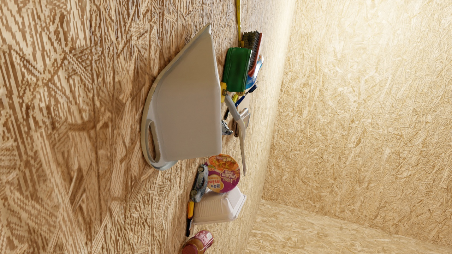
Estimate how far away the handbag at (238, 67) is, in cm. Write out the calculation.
Edge pixels: (239, 47), (232, 92)
Real size across the line of sight ~ 13.5 cm
Size in pixels = sqrt((239 - 232)**2 + (92 - 47)**2) = 46 px
Focal length ~ 320 px
Distance = focal length * real size / size in pixels = 320 * 13.5 / 46 = 93.9 cm
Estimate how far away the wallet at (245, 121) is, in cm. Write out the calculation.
Edge pixels: (248, 108), (234, 136)
Real size across the line of sight ~ 11.8 cm
Size in pixels = sqrt((248 - 234)**2 + (136 - 108)**2) = 31 px
Distance = focal length * real size / size in pixels = 320 * 11.8 / 31 = 121.8 cm
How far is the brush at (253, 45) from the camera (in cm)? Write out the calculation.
Edge pixels: (255, 31), (249, 76)
Real size across the line of sight ~ 14.9 cm
Size in pixels = sqrt((255 - 249)**2 + (76 - 31)**2) = 45 px
Distance = focal length * real size / size in pixels = 320 * 14.9 / 45 = 106.0 cm
